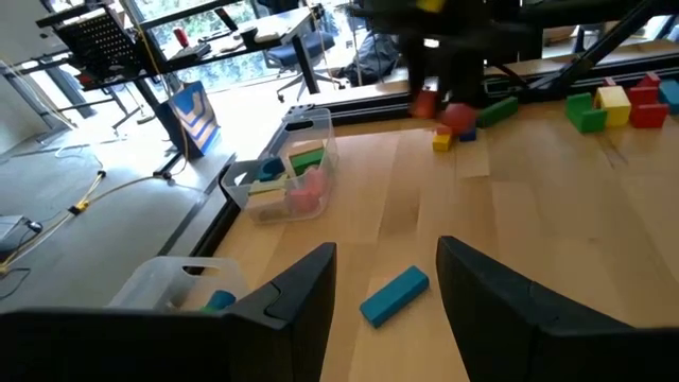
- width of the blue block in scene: 1.1 in
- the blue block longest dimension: 3.1 in
